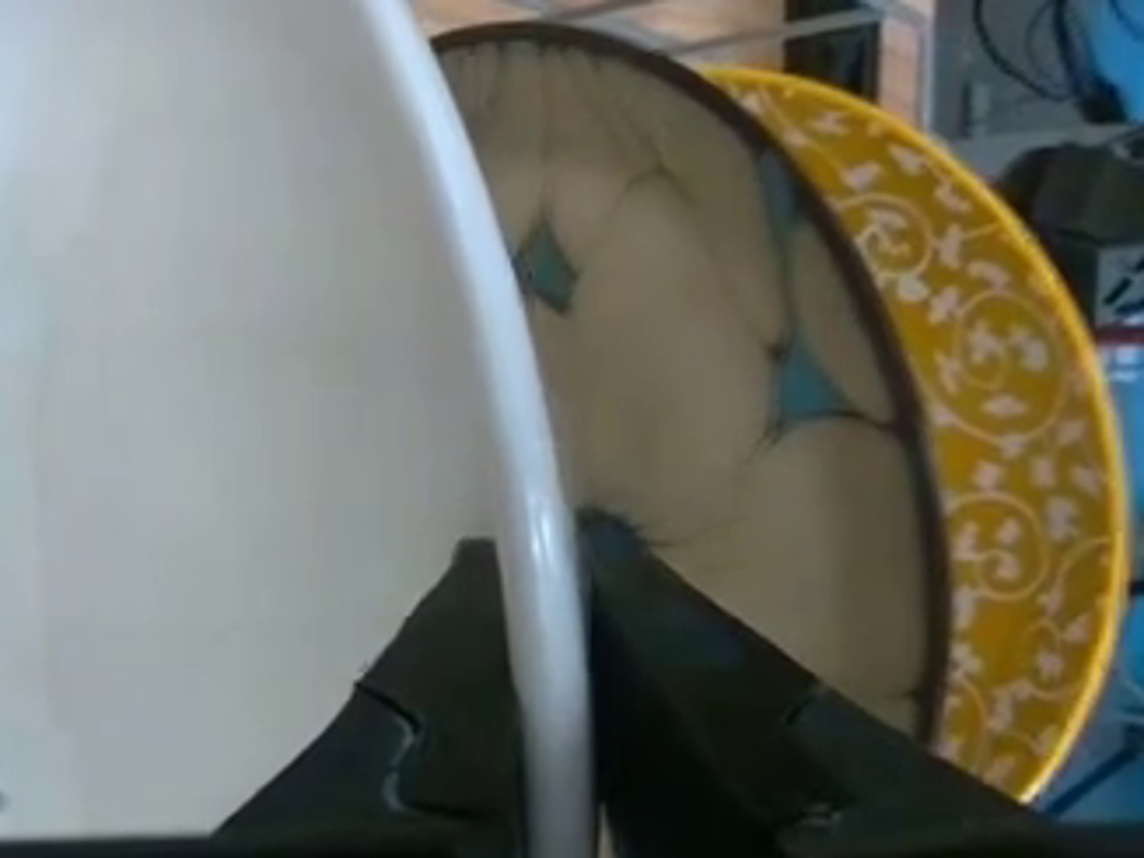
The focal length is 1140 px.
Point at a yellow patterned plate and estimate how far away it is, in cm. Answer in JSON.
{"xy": [995, 341], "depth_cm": 24.4}
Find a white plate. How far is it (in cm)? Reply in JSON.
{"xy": [166, 495], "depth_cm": 17.7}
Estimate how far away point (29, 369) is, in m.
0.203
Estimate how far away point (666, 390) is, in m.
0.223
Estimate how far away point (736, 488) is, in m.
0.212
